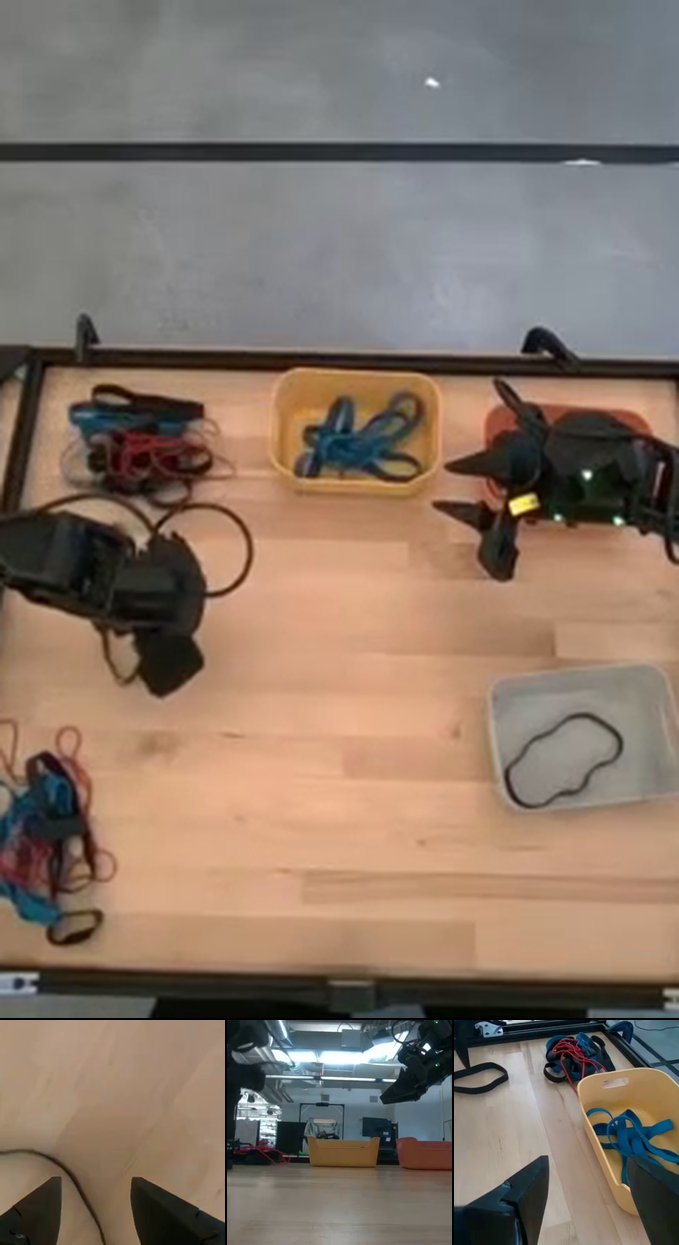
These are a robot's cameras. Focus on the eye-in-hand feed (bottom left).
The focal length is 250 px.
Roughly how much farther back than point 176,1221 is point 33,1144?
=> ~8.1 centimeters
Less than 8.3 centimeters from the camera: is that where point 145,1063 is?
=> nope
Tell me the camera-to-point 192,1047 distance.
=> ~16.9 centimeters
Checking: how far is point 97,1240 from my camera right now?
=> ~16.2 centimeters
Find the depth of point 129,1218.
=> ~16.5 centimeters
